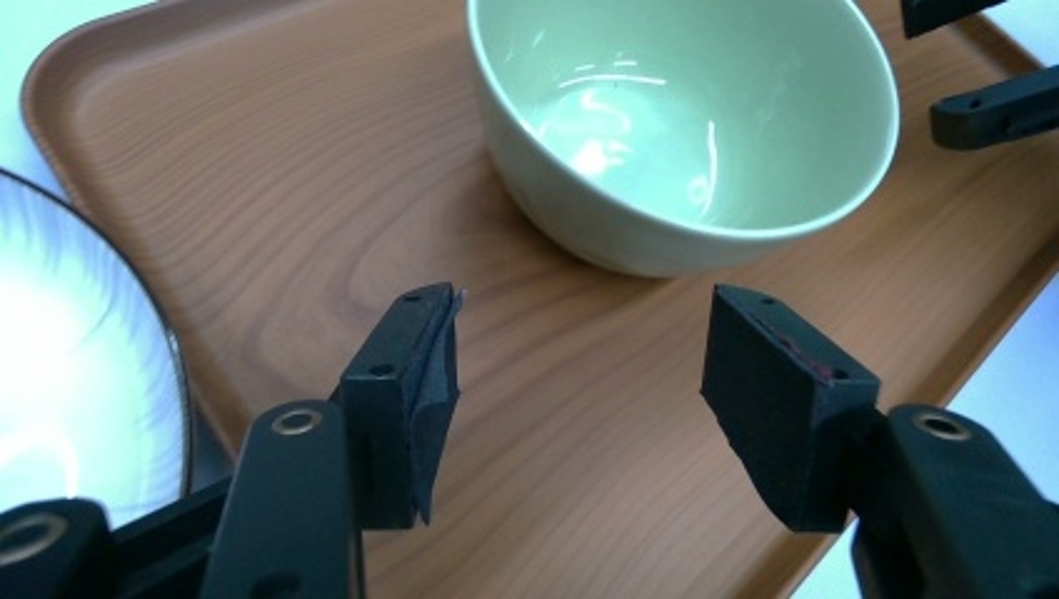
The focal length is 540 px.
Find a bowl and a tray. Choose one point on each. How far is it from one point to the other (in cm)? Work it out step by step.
Bowl: at (690, 118), depth ~ 20.3 cm
Tray: at (256, 128), depth ~ 18.2 cm
Gap in the image plane ~ 15.3 cm
Depth gap = 20.3 - 18.2 = 2.1 cm
Straight-line distance = sqrt(gap in the image plane**2 + depth gap**2) = sqrt(15.3**2 + 2.1**2) = 15.4 cm
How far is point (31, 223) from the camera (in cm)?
13.6
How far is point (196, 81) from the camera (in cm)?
18.4
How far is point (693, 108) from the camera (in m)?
0.203
